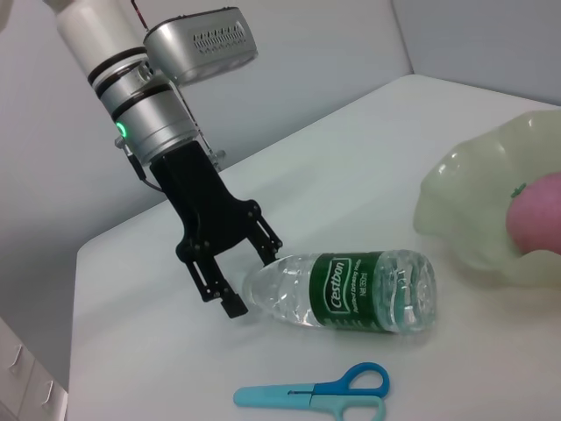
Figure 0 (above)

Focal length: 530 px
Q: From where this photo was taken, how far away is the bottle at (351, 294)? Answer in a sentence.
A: From the viewpoint of this photo, the bottle at (351, 294) is 387 mm away.
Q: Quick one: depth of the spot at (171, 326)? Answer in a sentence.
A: The camera sees the spot at (171, 326) at a depth of 532 mm.
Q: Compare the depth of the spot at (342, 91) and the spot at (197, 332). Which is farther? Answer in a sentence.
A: Between the spot at (197, 332) and the spot at (342, 91), the one that lies farther from the camera is the spot at (342, 91).
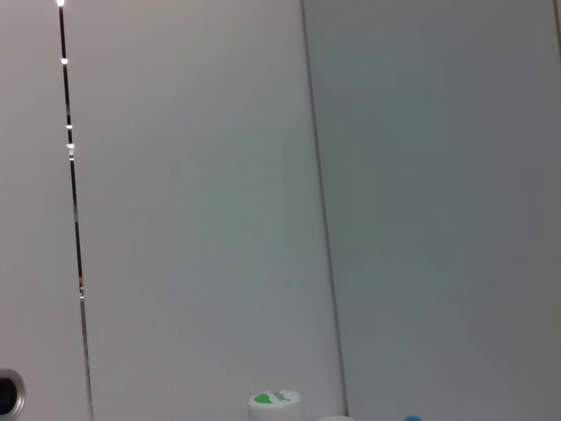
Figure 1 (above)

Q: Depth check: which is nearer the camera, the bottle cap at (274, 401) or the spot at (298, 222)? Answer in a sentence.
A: Checking the bottle cap at (274, 401) against the spot at (298, 222), the one with less depth is the bottle cap at (274, 401).
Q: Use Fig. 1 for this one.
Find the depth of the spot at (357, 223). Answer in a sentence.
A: The spot at (357, 223) lies at roughly 739 mm from the camera.
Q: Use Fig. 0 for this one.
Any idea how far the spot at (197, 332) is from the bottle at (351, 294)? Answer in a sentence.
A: In the real scene, the spot at (197, 332) and the bottle at (351, 294) are separated by 185 mm, point to point.
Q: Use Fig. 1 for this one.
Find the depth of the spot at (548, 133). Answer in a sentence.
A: The estimated depth of the spot at (548, 133) from the camera is 466 mm.
